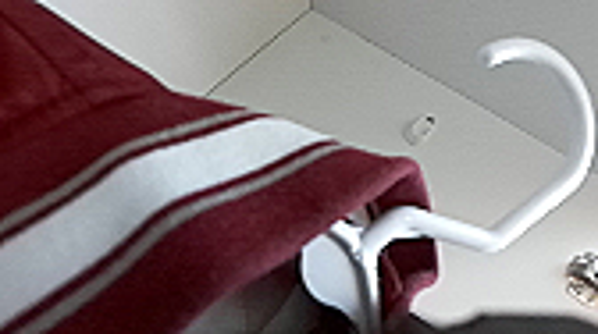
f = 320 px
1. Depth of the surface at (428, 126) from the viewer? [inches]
16.3 inches
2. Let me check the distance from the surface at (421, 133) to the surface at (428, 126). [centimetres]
1.5 centimetres
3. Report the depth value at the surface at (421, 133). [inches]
16.2 inches
